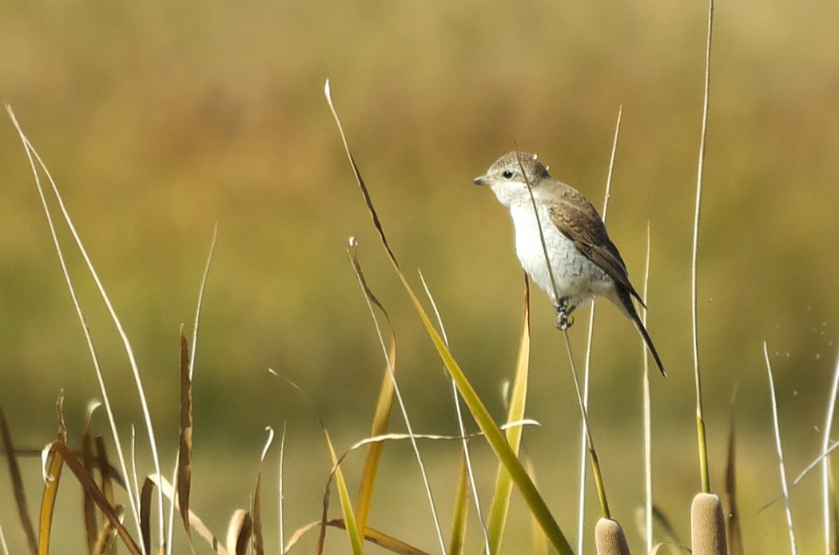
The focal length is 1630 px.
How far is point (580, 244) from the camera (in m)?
0.956
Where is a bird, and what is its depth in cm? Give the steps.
Location: (563, 240)
Edge pixels: (499, 158), (666, 374)
Span in the image = √((666 − 499)² + (374 − 158)²) = 273 px
Physical span ≈ 16.0 cm
Distance from the camera = focal length × physical span / span in the image = 1630 × 16.0 / 273 = 95.5 cm
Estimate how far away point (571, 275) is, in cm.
94.0
